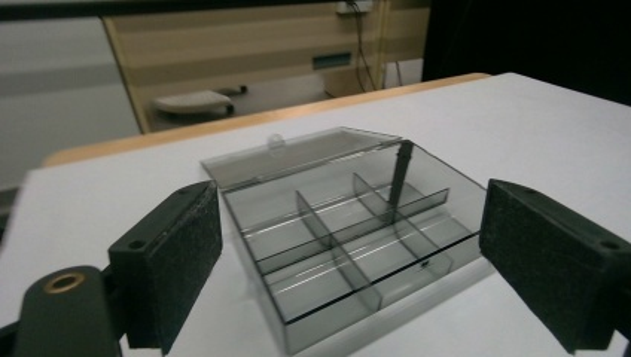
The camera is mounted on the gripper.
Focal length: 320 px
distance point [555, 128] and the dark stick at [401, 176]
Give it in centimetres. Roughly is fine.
approximately 27 cm
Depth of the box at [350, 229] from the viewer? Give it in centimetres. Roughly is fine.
approximately 25 cm
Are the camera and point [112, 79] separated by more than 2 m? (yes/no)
no
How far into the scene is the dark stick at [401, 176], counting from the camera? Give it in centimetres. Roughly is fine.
approximately 31 cm
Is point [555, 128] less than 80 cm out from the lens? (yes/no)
yes
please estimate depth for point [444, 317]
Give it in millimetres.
approximately 207 mm
